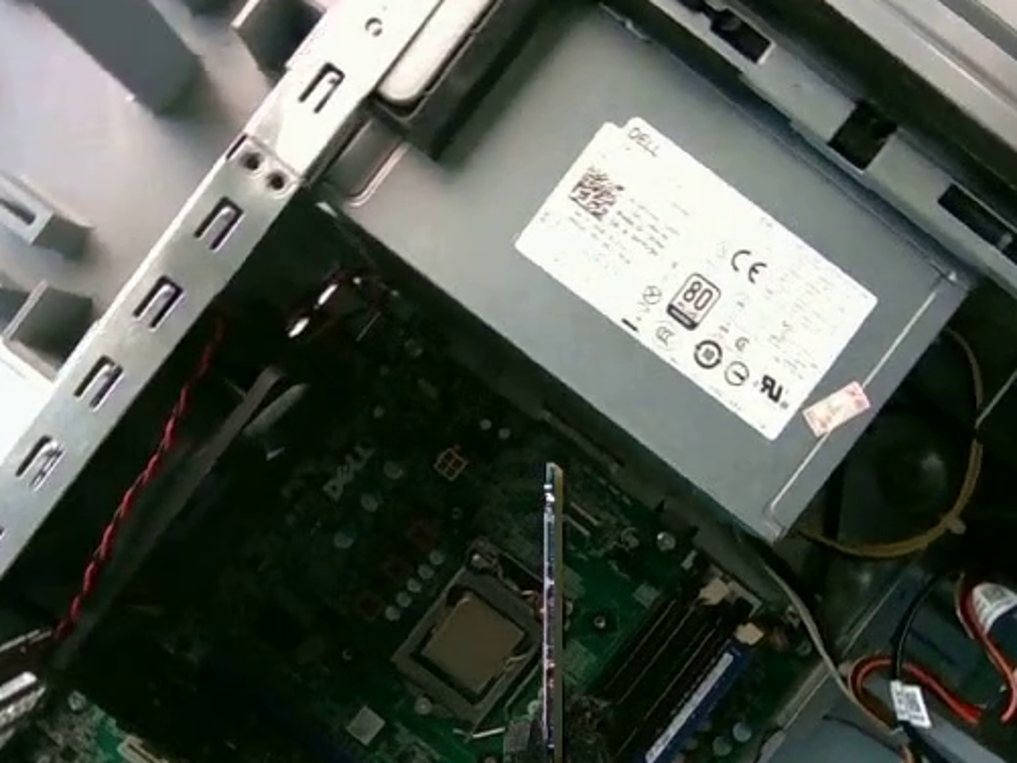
What's the minimum gripper opening that fits around the power supply at [729, 305] (cm)? Digits only.
8.1
Let me know the length of the power supply at [729, 305]. Measure in cm. Digits only.
11.8
What's the distance from my viewpoint to the power supply at [729, 305] (cm)? Digits only.
19.1
